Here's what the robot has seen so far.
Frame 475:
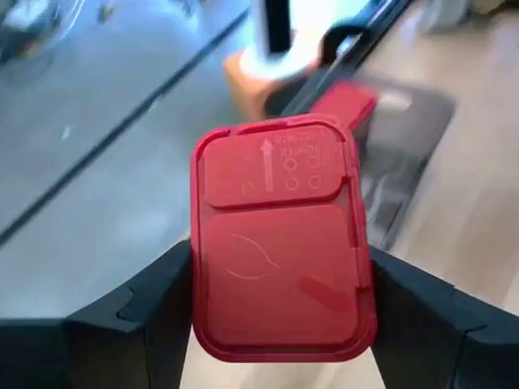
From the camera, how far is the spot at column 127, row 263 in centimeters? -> 131.1 cm
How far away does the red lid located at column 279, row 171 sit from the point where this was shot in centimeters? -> 9.4 cm
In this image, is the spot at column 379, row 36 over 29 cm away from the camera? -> yes
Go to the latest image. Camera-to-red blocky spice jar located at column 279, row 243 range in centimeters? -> 9.0 cm
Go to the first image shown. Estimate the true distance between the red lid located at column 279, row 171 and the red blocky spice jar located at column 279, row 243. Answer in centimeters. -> 1.9 cm
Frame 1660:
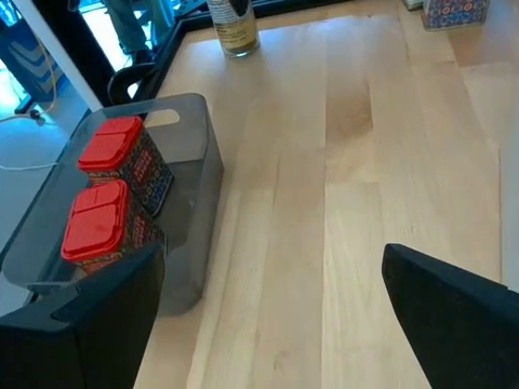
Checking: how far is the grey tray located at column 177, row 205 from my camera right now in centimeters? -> 35.9 cm
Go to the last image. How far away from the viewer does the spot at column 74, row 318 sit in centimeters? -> 5.8 cm
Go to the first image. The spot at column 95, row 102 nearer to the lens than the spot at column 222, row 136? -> no
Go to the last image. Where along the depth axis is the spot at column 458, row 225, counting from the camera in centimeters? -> 28.5 cm
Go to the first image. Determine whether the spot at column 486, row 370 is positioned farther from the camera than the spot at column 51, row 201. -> no
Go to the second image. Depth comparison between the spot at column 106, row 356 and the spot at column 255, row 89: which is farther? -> the spot at column 255, row 89
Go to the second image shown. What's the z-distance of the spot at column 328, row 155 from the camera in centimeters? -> 35.8 cm
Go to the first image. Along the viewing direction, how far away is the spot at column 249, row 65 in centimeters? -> 150.1 cm
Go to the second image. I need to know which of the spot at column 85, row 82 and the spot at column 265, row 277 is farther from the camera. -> the spot at column 85, row 82
